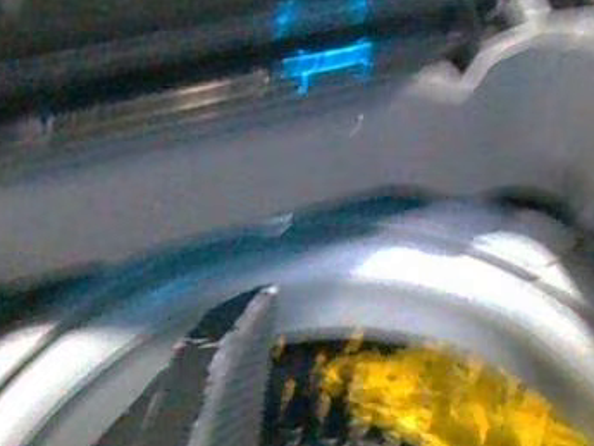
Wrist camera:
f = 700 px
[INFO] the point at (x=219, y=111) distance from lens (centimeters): 29.0
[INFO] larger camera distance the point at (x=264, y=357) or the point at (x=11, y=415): point at (x=11, y=415)
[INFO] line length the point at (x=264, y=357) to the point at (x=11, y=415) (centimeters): 30.3
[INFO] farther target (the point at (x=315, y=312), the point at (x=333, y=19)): point at (x=315, y=312)
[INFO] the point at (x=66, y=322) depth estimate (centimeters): 37.8
